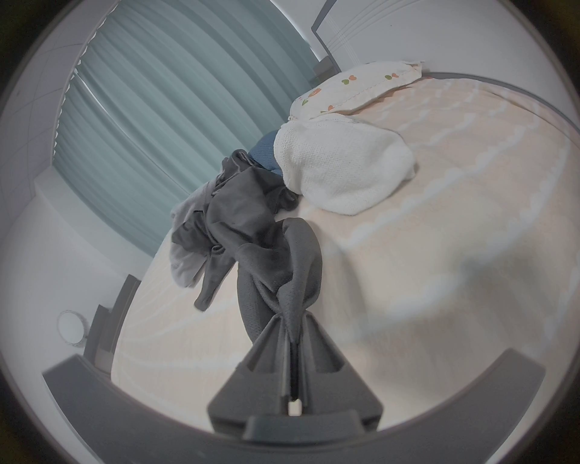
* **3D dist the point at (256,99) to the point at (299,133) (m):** 1.270
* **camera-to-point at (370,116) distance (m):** 0.277
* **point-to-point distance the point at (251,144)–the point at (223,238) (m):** 1.314
